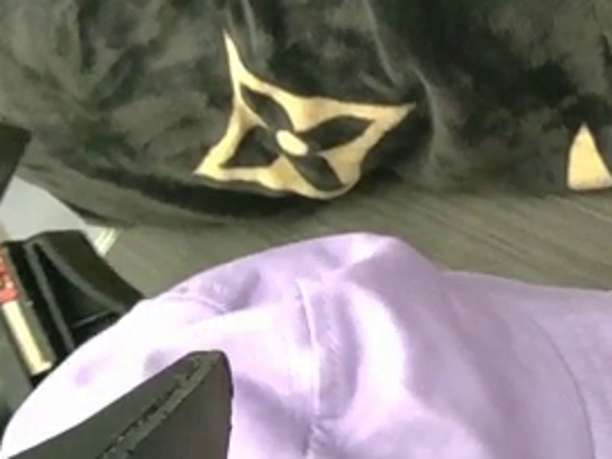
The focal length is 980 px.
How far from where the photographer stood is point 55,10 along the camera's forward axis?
0.525m

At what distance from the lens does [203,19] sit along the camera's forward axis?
0.499 m

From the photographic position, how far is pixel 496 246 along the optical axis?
1.875 ft

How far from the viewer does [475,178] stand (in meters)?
0.536

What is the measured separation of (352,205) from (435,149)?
0.475 ft

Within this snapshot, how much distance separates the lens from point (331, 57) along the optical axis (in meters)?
0.486

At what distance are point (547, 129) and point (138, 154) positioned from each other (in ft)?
0.823

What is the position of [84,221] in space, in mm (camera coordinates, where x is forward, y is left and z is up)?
(831, 176, 6)

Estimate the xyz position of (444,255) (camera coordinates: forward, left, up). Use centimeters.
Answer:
(59.3, -8.7, -1.6)

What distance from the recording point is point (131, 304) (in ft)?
1.301

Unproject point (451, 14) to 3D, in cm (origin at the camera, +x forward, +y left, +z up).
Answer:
(43.2, -6.6, 9.6)

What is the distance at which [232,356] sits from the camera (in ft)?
0.752

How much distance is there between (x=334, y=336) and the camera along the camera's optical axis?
231mm

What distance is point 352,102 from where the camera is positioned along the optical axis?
1.696 ft
